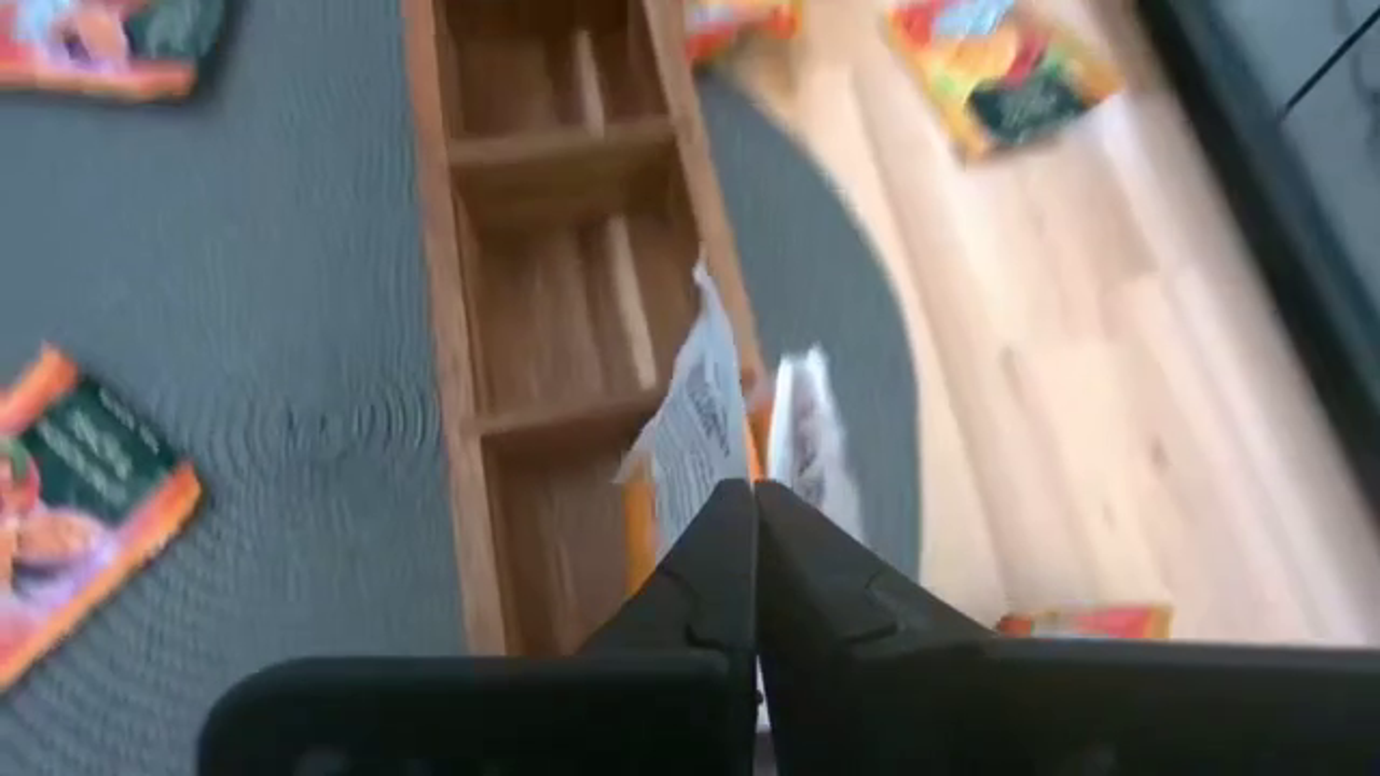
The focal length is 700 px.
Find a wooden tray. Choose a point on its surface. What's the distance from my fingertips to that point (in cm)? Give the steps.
Where the fingertips would meet: pixel (752, 511), depth ≈ 10.9 cm
Wooden tray: pixel (572, 208), depth ≈ 21.4 cm
Ahead = object depth − fingertip depth = 21.4 − 10.9 = 10.5 cm
Right of the fingertips ≈ -4.5 cm
Down from the fingertips ≈ -7.5 cm
Distance = √(ahead² + right² + down²) = √(10.5² + (-4.5)² + (-7.5)²) = 13.7 cm
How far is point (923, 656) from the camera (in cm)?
5.6
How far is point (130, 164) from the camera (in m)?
0.23
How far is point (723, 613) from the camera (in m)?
0.07
